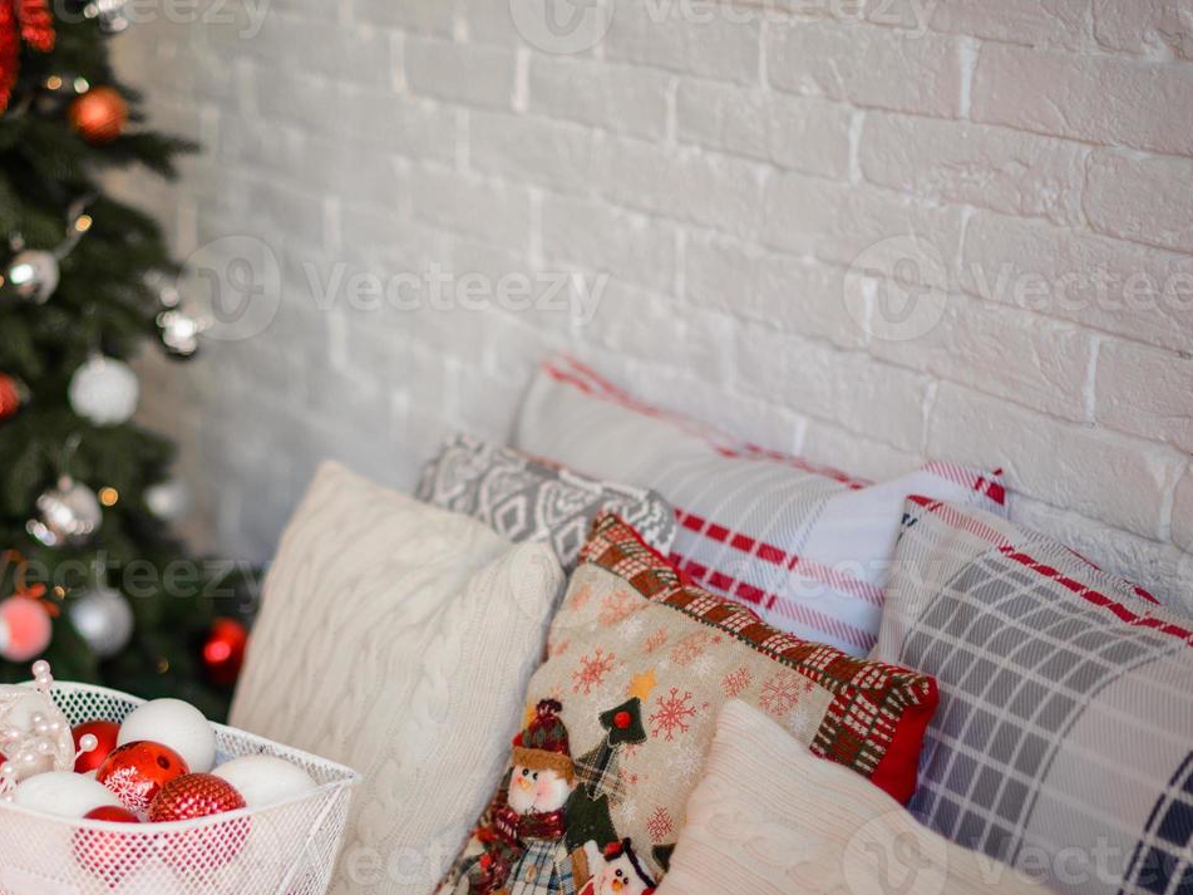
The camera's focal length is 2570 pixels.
<question>Tell me which of the point at (323, 98) and the white knitted pillow at pixel (394, 683) sits nearer to the lens.
A: the point at (323, 98) B: the white knitted pillow at pixel (394, 683)</question>
<answer>B</answer>
<question>Find the distance between the red checkered striped pillow at pixel (745, 503) and the camera.
A: 11.1 feet B: 7.7 feet</question>
<answer>B</answer>
<question>need distance the gray patterned pillow at pixel (536, 496) to the snowman pillow at pixel (635, 775)
A: 1.4 feet B: 11.3 feet C: 2.8 feet D: 5.7 feet</question>
<answer>A</answer>
<question>Give me the range from the camera to the gray patterned pillow at pixel (536, 496).
A: 8.1 feet B: 11.5 feet</question>
<answer>A</answer>
<question>Check if the snowman pillow at pixel (635, 775) is closer to camera than the point at (666, 444).
A: Yes B: No</question>
<answer>A</answer>
<question>Guess how far the point at (691, 9) is from the lens.
A: 3.1 feet B: 5.1 feet C: 1.9 feet D: 8.4 feet</question>
<answer>D</answer>
<question>Depth of the point at (356, 633) from the viewer?
A: 24.7 feet B: 4.5 feet C: 14.1 feet D: 8.0 feet</question>
<answer>D</answer>
<question>The white knitted pillow at pixel (394, 683) is how far from the red checkered striped pillow at pixel (745, 503)?
A: 1.2 feet B: 0.7 feet</question>
<answer>A</answer>
